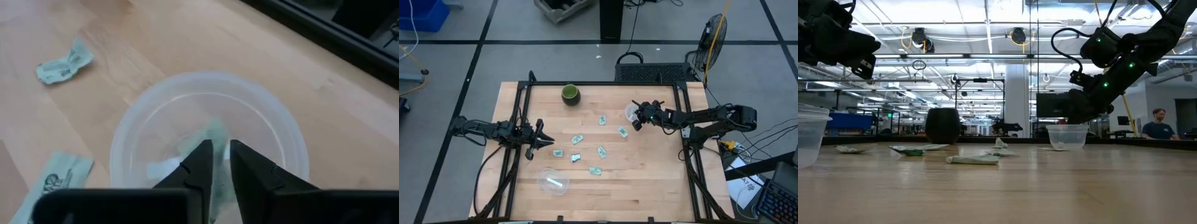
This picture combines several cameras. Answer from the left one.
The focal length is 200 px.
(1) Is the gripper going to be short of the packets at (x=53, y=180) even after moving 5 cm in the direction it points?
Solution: no
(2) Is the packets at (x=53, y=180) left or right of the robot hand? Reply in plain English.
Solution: Relative to the gripper, the packets at (x=53, y=180) is on the left.
